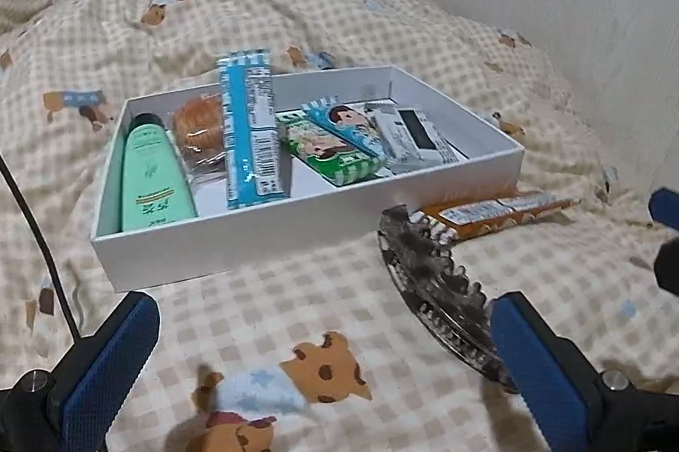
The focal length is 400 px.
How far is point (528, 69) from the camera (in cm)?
53.1
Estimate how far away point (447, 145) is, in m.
0.274
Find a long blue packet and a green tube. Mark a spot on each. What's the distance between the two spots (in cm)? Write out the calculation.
Long blue packet: at (249, 130), depth ≈ 25.1 cm
Green tube: at (150, 178), depth ≈ 24.6 cm
Gap in the image plane ≈ 7.4 cm
Depth gap = 25.1 - 24.6 = 0.5 cm
Total distance = √(gap in the image plane² + depth gap²) = √(7.4² + 0.5²) = 7.4 cm
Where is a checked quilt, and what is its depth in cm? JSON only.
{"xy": [309, 451], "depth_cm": 11.8}
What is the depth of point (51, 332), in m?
0.178
